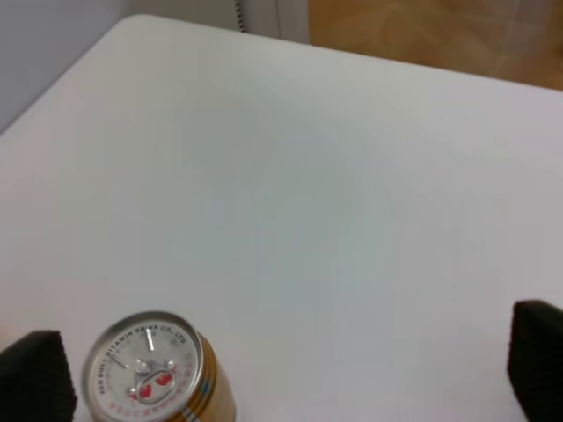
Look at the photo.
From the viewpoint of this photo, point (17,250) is 417 millimeters away.
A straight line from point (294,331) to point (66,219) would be 209 millimeters long.
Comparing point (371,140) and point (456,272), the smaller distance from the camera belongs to point (456,272).
